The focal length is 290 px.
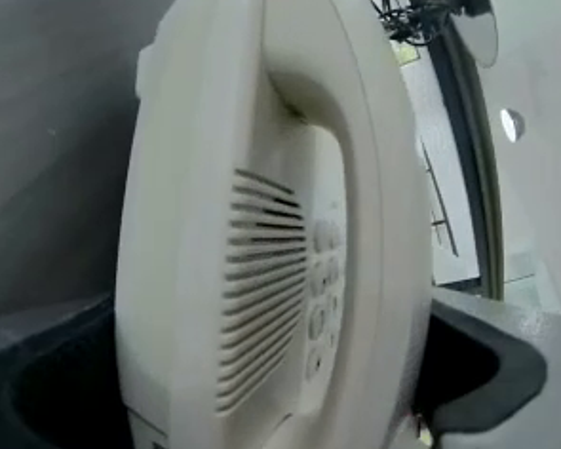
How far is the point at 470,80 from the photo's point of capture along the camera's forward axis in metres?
0.449

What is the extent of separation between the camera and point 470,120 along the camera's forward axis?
504mm

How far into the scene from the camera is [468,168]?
59.5 centimetres

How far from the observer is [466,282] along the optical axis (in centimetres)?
94.1

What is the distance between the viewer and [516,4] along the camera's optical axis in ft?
0.508

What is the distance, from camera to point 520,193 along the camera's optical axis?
4610mm

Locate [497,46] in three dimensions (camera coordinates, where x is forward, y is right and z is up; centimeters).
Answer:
(18.9, 19.5, 14.4)

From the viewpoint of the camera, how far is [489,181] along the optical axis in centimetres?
60.3

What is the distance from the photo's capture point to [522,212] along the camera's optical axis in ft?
14.784

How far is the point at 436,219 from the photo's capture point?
4.967m
